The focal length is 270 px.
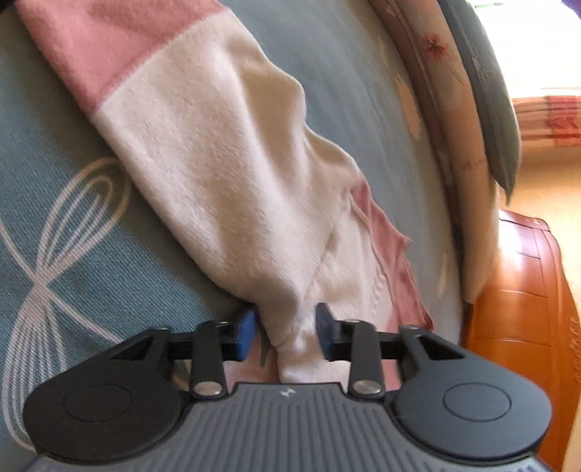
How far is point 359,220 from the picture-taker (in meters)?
0.216

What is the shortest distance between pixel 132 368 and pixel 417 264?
0.376 meters

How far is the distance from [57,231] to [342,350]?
109mm

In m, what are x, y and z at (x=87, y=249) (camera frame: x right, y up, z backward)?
(-0.067, -0.002, -0.073)

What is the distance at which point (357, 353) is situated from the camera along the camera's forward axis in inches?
3.01

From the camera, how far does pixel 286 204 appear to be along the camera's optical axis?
147mm

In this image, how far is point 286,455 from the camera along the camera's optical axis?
0.040m

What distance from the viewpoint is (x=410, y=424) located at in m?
0.044

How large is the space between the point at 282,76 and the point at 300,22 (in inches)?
4.05

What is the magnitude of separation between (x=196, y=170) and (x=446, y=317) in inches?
26.23

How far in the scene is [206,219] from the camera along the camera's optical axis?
0.111 meters

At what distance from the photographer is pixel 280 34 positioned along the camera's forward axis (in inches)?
6.20

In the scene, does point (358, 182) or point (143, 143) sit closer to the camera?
point (143, 143)

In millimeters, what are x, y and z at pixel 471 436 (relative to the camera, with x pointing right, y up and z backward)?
(39, -41, -36)

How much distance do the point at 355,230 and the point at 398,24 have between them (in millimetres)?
616

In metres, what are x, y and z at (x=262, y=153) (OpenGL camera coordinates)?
(-0.013, 0.048, -0.136)

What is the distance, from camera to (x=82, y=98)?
67 mm

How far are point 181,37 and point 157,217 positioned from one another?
0.092 metres

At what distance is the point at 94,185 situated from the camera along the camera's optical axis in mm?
75

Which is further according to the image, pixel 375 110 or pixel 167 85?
pixel 375 110

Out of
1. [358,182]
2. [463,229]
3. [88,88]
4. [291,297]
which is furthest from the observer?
[463,229]

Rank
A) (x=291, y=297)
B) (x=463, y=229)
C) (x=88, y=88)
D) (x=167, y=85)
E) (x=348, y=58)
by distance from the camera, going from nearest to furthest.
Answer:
(x=88, y=88), (x=167, y=85), (x=291, y=297), (x=348, y=58), (x=463, y=229)

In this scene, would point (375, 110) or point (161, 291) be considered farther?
point (375, 110)
